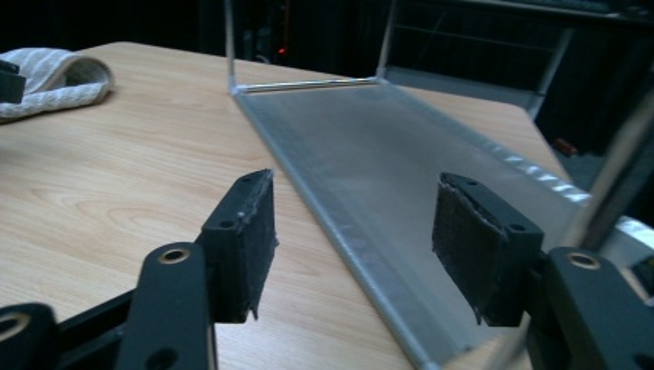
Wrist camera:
[INFO] far object the spot at (270, 162) vs the towel located at (53, 73): The towel located at (53, 73).
[INFO] far object the spot at (300, 76) vs the spot at (478, 60): The spot at (478, 60).
[INFO] far object the spot at (392, 128) vs the spot at (338, 28): The spot at (338, 28).
[INFO] far object the spot at (289, 62) vs the spot at (170, 45): The spot at (289, 62).
[INFO] spatial distance the spot at (392, 128) to the towel located at (53, 73): 16.9 inches.
